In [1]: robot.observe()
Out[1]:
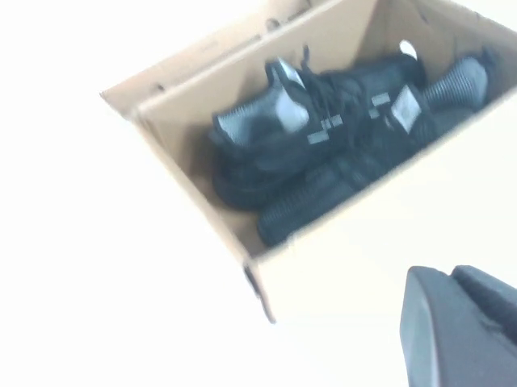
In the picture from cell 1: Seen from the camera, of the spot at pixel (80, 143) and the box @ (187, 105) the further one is the spot at pixel (80, 143).
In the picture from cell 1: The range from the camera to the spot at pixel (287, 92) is 46.8 cm.
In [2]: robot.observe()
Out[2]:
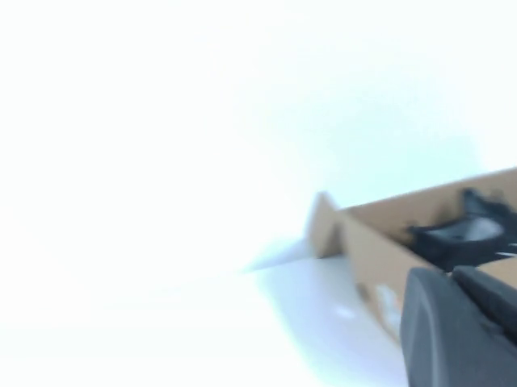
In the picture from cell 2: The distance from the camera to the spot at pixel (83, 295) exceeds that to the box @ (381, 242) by 25.3 cm.
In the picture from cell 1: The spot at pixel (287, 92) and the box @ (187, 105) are 10.5 cm apart.
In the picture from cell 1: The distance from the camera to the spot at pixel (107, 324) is 50.2 cm.
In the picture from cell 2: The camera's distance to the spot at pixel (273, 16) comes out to 65.9 cm.
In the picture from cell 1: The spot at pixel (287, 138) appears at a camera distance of 48.1 cm.
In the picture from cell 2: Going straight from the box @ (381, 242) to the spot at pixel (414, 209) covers 15.1 cm.
